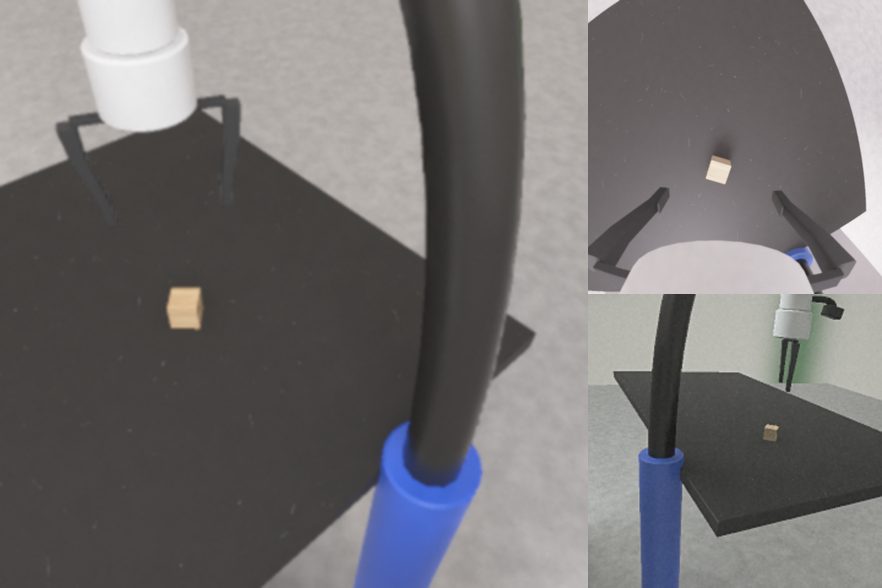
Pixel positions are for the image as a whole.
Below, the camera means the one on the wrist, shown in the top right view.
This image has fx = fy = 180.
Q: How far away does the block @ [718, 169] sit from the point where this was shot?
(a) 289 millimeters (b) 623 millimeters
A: a
